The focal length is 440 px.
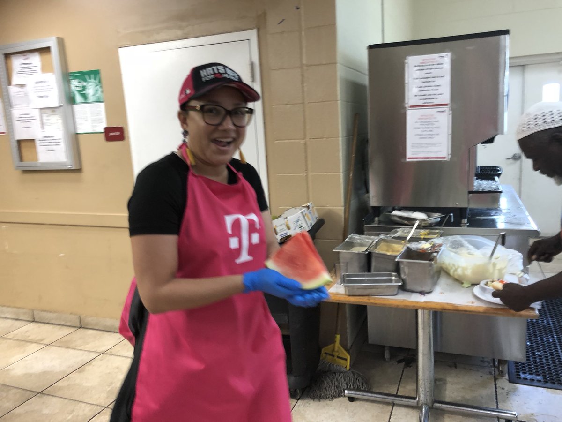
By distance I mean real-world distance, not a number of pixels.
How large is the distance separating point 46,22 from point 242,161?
2.77 metres

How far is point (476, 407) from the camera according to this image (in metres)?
2.28

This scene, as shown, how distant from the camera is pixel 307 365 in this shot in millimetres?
2535

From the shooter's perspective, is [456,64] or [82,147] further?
[82,147]

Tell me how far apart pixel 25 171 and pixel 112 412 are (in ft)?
9.59

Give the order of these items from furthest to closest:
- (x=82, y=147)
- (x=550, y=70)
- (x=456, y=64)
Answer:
(x=550, y=70) → (x=82, y=147) → (x=456, y=64)

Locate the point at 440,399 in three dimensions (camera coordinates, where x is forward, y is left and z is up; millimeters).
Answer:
(2502, -910, -1070)

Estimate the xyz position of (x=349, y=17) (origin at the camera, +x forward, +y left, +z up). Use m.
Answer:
(2.70, -0.42, 1.19)

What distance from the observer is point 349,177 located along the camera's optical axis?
9.15ft

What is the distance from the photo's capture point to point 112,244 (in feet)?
11.5

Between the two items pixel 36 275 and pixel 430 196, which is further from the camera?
pixel 36 275

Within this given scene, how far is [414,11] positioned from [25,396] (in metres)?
5.36

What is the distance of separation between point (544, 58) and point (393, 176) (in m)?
3.50

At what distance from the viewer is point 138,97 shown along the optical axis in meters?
3.11

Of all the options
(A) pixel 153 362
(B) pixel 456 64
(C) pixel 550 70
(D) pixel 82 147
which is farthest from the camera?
(C) pixel 550 70

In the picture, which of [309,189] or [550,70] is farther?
[550,70]

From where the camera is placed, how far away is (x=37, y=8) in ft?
11.0

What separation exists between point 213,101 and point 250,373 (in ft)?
2.63

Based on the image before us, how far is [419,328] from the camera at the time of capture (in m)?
2.24

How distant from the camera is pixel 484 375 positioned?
8.87 ft

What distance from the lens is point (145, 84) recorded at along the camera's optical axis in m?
3.07

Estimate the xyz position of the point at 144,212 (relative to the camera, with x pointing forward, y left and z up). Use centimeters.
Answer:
(109, 34, 0)

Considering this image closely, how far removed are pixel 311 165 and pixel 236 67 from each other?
782 mm
